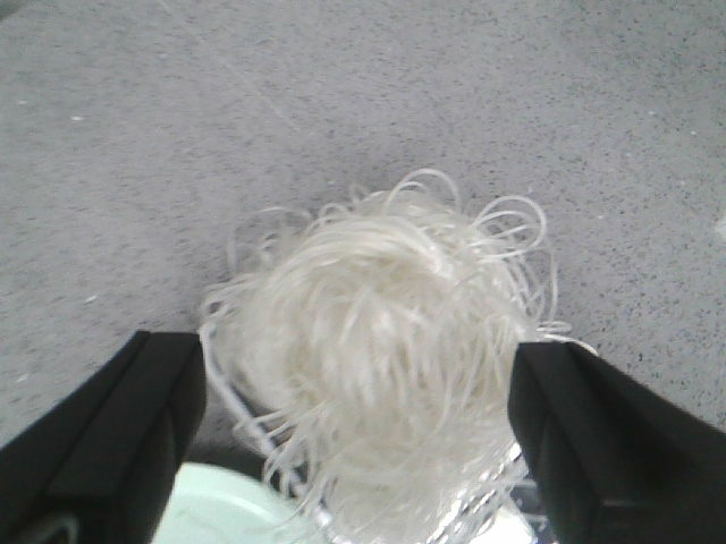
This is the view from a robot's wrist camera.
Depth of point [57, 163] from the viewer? approx. 343 millimeters
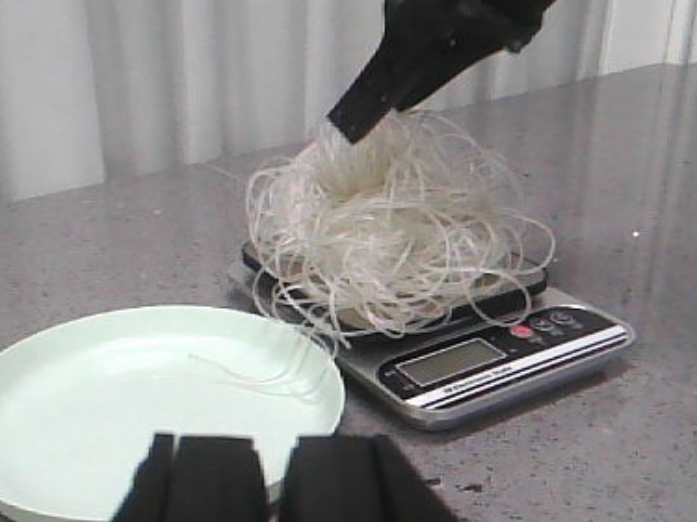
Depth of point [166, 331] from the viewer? approx. 497 millimeters
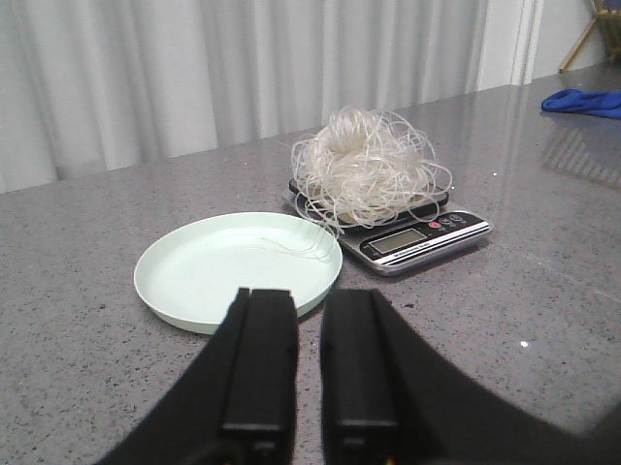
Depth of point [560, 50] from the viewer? approx. 1234 millimeters
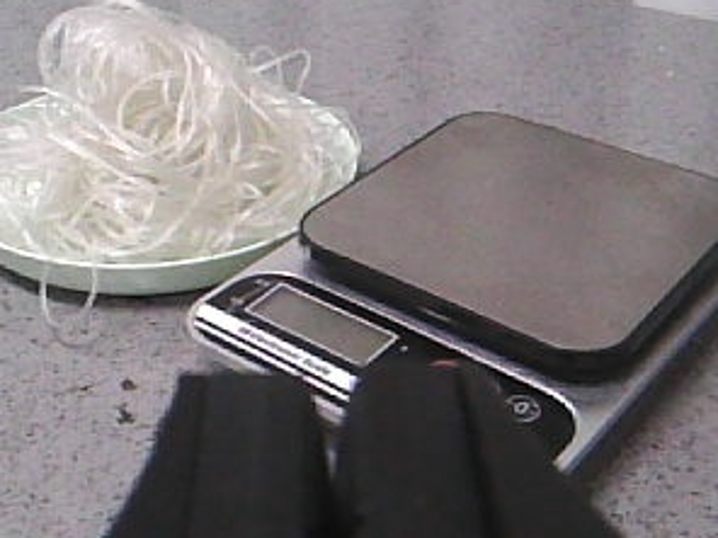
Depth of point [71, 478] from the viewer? approx. 398 millimeters
